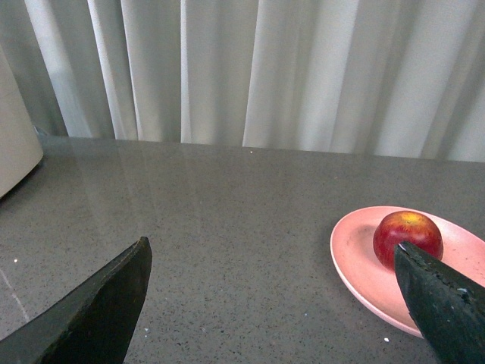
Is the apple lost if only the left half of the frame is kept?
yes

Where should a highlight box go to cover the apple, left or right?
right

